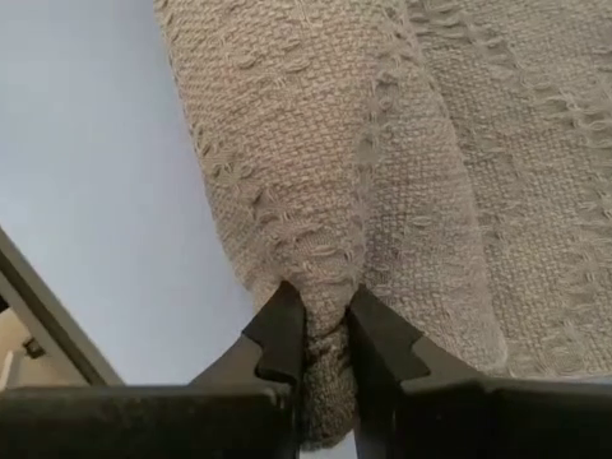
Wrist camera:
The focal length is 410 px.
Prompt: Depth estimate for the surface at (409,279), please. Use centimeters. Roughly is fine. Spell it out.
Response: Thirteen centimetres.

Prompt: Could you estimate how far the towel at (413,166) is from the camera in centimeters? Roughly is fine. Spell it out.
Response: Thirteen centimetres.

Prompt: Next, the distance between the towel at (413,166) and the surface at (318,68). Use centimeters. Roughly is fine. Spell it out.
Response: Four centimetres.

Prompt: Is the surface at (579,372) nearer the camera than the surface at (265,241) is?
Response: No.

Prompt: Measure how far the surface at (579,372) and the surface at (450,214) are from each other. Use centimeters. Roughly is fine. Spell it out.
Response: Nine centimetres.

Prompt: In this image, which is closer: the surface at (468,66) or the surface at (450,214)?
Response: The surface at (450,214).

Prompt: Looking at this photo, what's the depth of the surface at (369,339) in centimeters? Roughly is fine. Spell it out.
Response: Seven centimetres.

